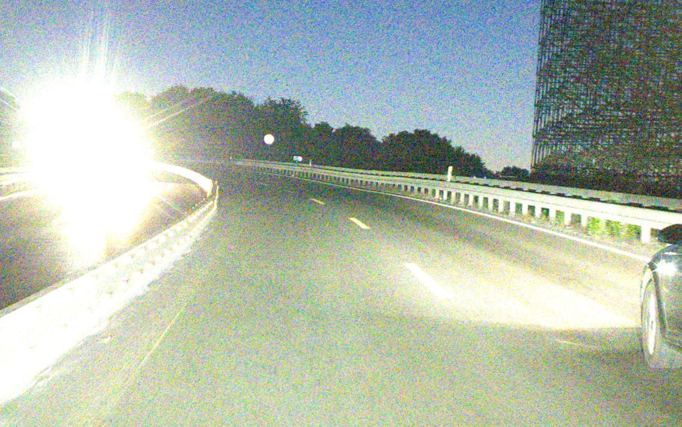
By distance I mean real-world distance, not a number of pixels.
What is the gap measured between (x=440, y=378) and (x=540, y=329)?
372 cm

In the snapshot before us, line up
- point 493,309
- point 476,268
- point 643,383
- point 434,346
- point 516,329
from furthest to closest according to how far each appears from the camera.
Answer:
1. point 476,268
2. point 493,309
3. point 516,329
4. point 434,346
5. point 643,383

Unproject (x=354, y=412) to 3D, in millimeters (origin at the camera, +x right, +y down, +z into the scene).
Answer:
(82, 1167, 10259)

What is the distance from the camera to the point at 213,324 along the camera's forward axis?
1553 cm

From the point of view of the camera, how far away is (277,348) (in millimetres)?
13510

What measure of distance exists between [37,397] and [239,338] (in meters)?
3.78

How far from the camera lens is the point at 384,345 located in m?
13.8

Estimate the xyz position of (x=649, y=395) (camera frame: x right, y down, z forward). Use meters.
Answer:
(1.99, 1.16, 11.19)

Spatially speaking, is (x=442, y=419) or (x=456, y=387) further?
(x=456, y=387)

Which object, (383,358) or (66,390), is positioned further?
(383,358)

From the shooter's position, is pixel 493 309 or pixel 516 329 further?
pixel 493 309

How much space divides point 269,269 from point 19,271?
321 cm

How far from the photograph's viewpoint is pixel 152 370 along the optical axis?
40.2 feet

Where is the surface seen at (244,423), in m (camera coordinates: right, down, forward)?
(-0.54, 1.18, 9.81)

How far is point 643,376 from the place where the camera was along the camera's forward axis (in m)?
12.1

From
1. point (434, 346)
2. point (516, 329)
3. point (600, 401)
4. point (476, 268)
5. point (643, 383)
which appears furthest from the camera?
point (476, 268)

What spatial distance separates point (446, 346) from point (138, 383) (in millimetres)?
3356

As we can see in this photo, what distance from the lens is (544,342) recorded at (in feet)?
47.2

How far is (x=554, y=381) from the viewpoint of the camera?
11872mm

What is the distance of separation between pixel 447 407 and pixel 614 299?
8.52 metres

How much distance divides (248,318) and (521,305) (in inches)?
128

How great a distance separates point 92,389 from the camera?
11.2 meters

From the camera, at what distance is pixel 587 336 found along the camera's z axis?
1495 cm
